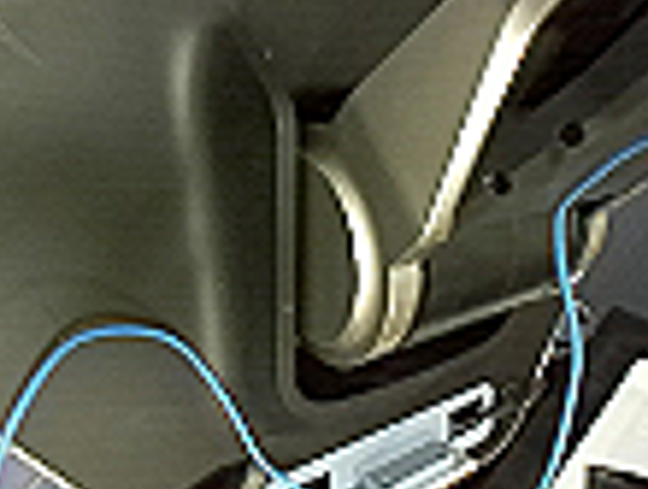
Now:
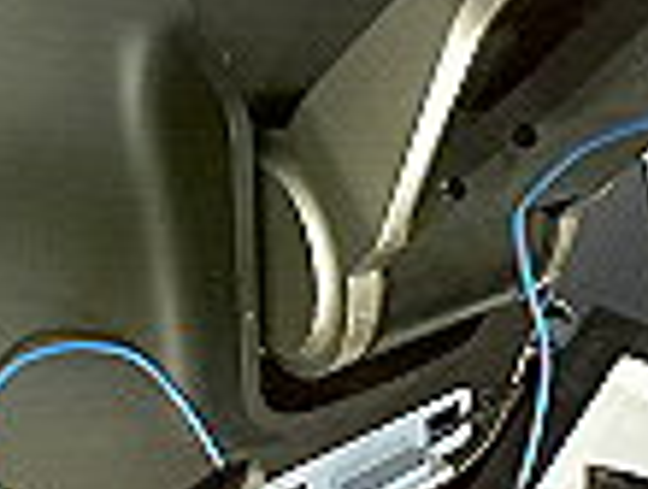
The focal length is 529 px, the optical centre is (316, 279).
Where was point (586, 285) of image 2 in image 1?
[604, 287]
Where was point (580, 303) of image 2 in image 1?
[597, 304]
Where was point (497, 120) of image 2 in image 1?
[544, 119]
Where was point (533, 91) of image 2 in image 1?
[583, 88]
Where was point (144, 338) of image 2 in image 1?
[185, 324]
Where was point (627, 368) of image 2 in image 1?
[647, 371]
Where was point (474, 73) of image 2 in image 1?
[520, 75]
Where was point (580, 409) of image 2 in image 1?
[597, 408]
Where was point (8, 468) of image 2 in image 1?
[57, 445]
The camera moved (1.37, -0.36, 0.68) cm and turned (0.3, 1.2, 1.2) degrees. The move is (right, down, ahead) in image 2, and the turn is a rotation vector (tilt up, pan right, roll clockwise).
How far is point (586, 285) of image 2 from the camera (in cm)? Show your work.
Same point in image 1: (604, 287)
Lens distortion: small
With the camera's turn undone = (604, 287) rotated by (-0.3, -1.2, -1.2) degrees = (590, 284)
Parallax in x = 590 − 586 = 4 px, too small to triangulate
Depth by eye ≈ 131.4 cm
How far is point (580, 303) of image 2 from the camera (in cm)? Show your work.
Same point in image 1: (597, 304)
Lens distortion: small
With the camera's turn undone = (597, 304) rotated by (-0.3, -1.2, -1.2) degrees = (583, 301)
Parallax in x = 583 − 580 = 3 px, too small to triangulate
Depth by eye ≈ 132.7 cm
